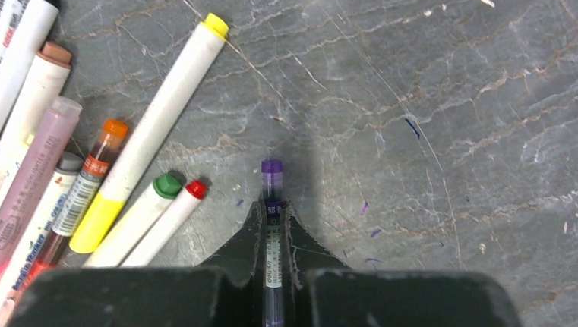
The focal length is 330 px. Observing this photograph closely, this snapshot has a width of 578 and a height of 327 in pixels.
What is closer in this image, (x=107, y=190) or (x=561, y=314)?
(x=107, y=190)

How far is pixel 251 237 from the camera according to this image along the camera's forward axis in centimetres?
9.8

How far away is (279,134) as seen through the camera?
0.492ft

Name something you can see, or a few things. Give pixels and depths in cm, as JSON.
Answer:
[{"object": "slim purple pen", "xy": [271, 237], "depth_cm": 9.9}]

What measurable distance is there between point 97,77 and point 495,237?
200mm

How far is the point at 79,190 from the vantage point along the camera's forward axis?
142mm

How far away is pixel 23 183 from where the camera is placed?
131mm

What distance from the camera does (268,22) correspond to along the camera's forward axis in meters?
0.144

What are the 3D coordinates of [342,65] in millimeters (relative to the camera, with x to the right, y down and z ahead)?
(24, -43, 147)

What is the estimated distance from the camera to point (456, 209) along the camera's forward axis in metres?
0.156

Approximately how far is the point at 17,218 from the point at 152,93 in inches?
3.07

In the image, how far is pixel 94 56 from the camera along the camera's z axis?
144mm

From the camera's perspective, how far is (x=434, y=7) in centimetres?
14.4

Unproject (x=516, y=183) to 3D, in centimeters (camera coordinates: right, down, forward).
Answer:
(10.6, 0.9, 15.5)

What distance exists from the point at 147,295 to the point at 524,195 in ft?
0.575

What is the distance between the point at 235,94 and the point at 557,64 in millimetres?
143
